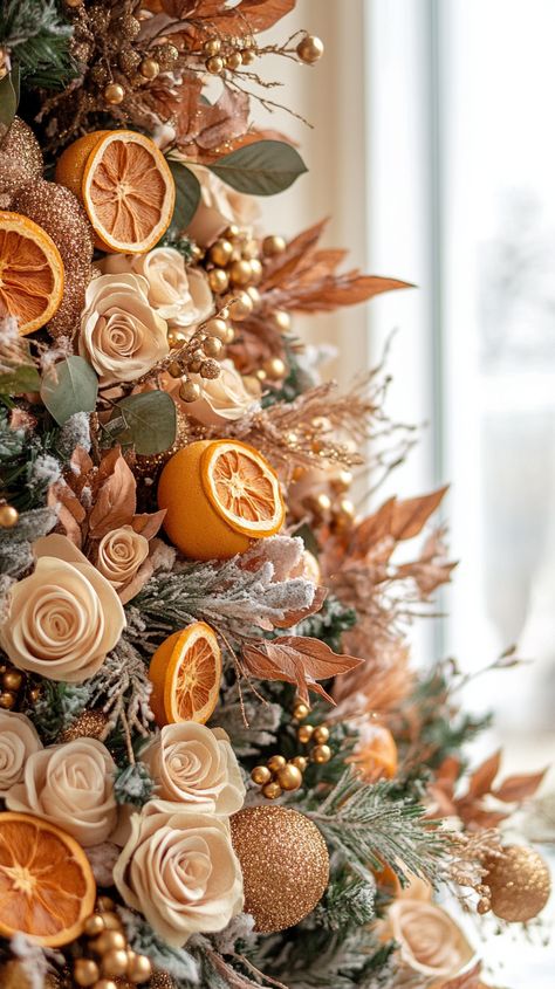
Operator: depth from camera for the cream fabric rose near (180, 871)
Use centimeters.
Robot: Estimated at 85.4 cm.
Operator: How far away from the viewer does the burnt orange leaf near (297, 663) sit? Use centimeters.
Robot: 92.3 cm, roughly.
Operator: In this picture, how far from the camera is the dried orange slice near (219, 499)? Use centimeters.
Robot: About 92.4 cm.
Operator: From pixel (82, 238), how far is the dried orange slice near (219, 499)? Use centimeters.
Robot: About 18.8 cm.
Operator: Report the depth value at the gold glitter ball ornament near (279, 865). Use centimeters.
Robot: 91.8 cm or so.
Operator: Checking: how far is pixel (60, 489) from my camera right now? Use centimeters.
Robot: Roughly 89.3 cm from the viewpoint.
